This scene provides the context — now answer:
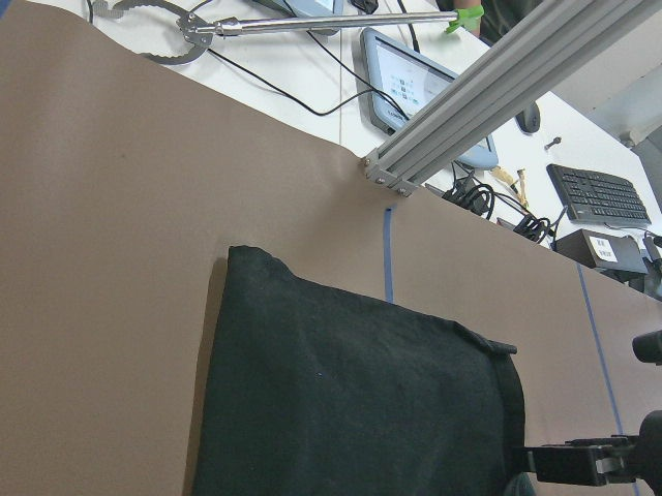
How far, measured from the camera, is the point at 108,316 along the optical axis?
334 mm

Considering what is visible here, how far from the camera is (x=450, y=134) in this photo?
1.589 feet

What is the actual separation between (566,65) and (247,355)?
1.174 ft

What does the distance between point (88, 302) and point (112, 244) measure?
0.158 feet

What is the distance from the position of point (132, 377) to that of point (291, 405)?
11.6 centimetres

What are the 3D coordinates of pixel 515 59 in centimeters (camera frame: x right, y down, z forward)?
(15.7, -16.3, 40.9)

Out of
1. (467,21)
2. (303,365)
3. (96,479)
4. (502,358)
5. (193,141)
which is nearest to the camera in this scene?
(96,479)

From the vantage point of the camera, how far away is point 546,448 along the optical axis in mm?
435

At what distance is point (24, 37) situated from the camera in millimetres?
385

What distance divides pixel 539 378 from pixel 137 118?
0.531 metres

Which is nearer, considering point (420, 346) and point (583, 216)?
point (420, 346)

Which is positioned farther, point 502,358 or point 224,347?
point 502,358

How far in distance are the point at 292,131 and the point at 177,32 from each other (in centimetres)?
24.7

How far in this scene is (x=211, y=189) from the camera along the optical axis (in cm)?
42.8

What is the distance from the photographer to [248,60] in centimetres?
68.9

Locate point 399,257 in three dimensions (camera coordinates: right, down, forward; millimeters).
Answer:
(76, 8, 534)

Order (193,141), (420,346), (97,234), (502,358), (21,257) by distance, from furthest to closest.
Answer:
1. (502,358)
2. (420,346)
3. (193,141)
4. (97,234)
5. (21,257)

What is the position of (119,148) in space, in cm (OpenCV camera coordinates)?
(-17.3, -8.4, 39.3)

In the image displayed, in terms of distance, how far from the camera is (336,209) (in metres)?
0.508

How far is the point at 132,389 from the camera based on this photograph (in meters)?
0.325

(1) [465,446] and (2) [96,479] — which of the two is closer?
(2) [96,479]

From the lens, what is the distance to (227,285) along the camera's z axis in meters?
0.388

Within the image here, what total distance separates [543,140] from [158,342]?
108.0cm
